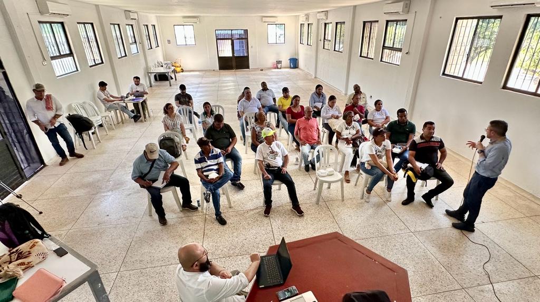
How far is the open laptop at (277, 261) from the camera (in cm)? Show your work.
Endpoints: (281, 238), (281, 285)
Real size: about 34.2 cm
Apparent size = 285 - 238 = 47 px
Focal length: about 260 px
Distance from the camera = focal length * real size / apparent size = 260 * 34.2 / 47 = 189.2 cm
